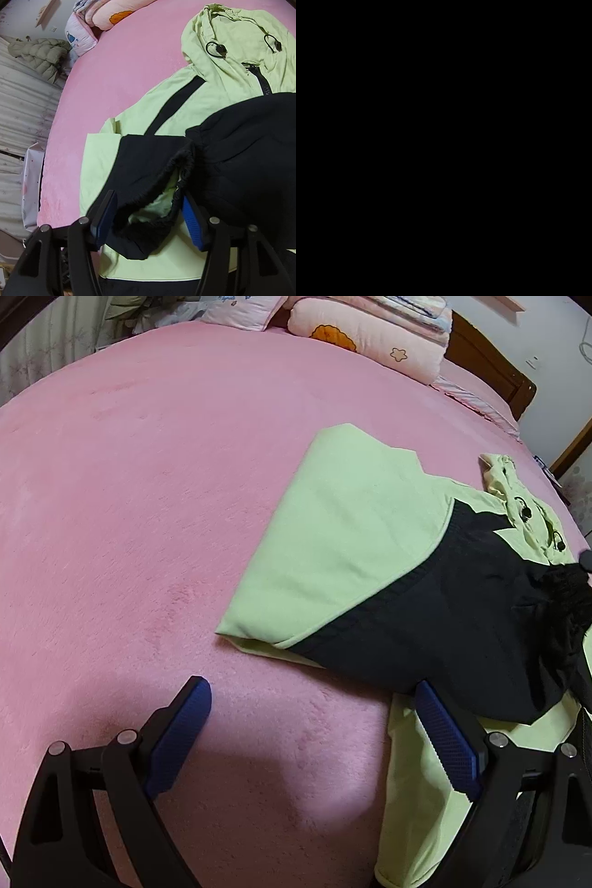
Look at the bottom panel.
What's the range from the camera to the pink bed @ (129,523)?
It's 139 mm away.
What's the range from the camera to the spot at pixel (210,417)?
It's 229 mm away.
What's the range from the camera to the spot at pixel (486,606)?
It's 165 mm away.
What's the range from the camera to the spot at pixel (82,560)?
It's 119 mm away.
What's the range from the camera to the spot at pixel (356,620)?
It's 127 mm away.
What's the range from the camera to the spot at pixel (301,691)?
It's 117 mm away.
